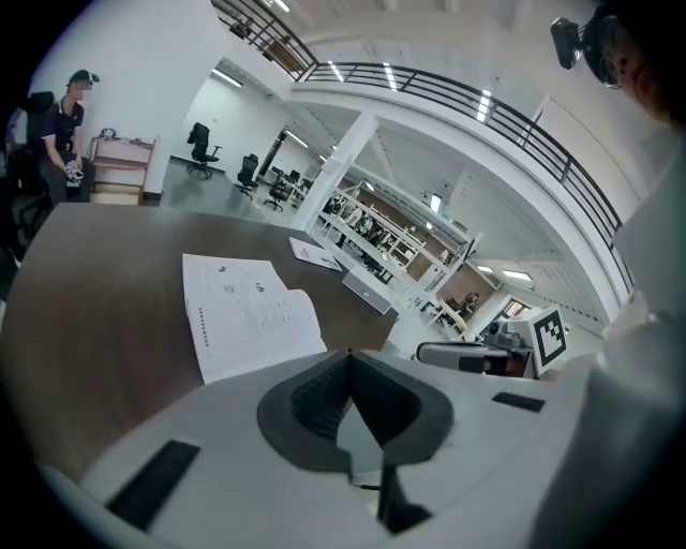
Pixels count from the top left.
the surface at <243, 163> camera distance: 11ft.
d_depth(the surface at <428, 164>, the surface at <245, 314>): 8ft.
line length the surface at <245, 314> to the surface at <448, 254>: 7ft.
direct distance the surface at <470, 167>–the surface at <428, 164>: 4ft.
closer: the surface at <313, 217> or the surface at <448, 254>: The surface at <448, 254>.
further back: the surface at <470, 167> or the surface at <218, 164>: The surface at <218, 164>.
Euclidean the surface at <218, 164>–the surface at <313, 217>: 12ft.
